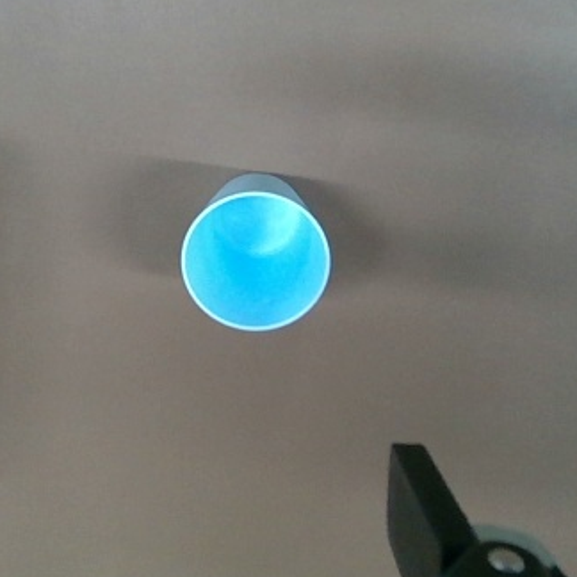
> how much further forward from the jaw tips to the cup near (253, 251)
It's 11.0 inches.
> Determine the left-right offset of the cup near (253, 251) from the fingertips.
1.0 inches right or so.
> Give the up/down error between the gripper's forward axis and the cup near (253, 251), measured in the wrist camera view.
0.7 inches up in the wrist view.
